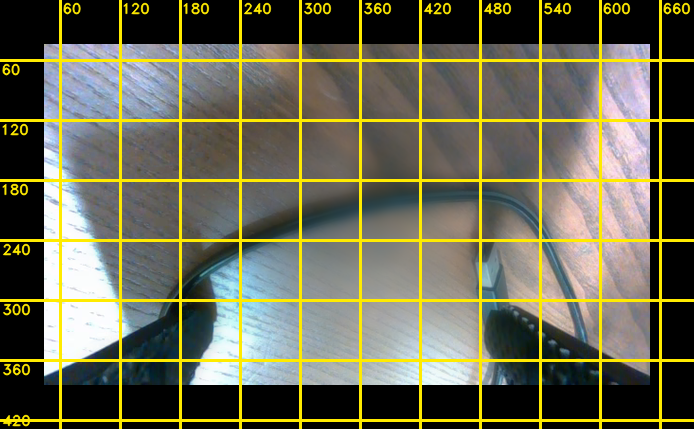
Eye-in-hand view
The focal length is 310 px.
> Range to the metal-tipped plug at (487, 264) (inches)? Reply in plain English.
The metal-tipped plug at (487, 264) appears at a camera distance of 4.2 inches.
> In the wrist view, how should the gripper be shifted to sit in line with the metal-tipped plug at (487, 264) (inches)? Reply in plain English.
For a straight-on approach to the metal-tipped plug at (487, 264), shift the end effector 1.9 inches right and 0.4 inches up.
